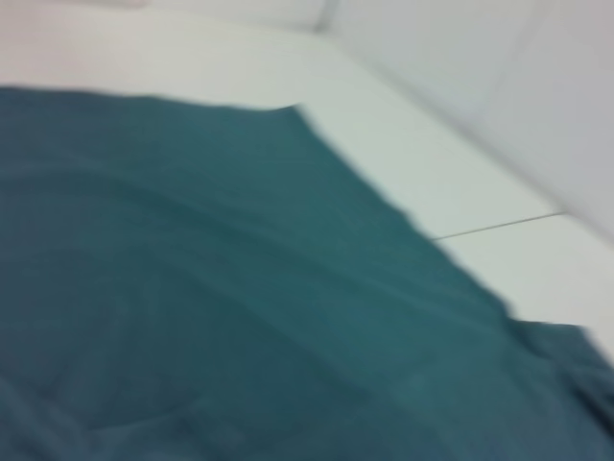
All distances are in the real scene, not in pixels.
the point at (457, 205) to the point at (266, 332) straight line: 40.6 centimetres
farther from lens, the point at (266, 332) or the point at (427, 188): the point at (427, 188)
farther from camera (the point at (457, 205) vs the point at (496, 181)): the point at (496, 181)
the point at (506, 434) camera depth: 42.8 centimetres
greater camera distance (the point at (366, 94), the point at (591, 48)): the point at (366, 94)
